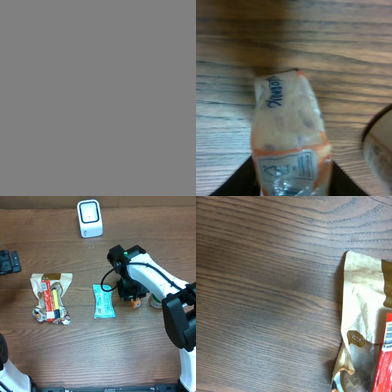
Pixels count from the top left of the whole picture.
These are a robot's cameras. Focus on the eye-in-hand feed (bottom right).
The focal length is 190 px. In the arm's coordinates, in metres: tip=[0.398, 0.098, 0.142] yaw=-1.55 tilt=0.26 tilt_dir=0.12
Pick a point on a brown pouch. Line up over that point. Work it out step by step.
Brown pouch: at (390, 309)
Spot straight below the gripper: (287, 289)
Gap right in the picture ~ 0.110 m
Gap up in the picture ~ -0.011 m
Picture right, in the arm's axes = (cos(yaw), sin(yaw)) = (cos(-1.55), sin(-1.55)) = (0.021, -1.000)
Picture up, in the arm's axes = (-sin(yaw), cos(yaw)) = (1.000, 0.021)
Move = gap right * picture right + gap up * picture up = 0.110 * (0.021, -1.000) + (-0.011) * (1.000, 0.021) = (-0.009, -0.110) m
Goal = tip + move = (0.398, 0.098) + (-0.009, -0.110) = (0.389, -0.012) m
Distance to move = sqrt((-0.009)**2 + (-0.110)**2) = 0.110 m
Lined up already (within 0.02 m)? 0.110 >= 0.02, so no
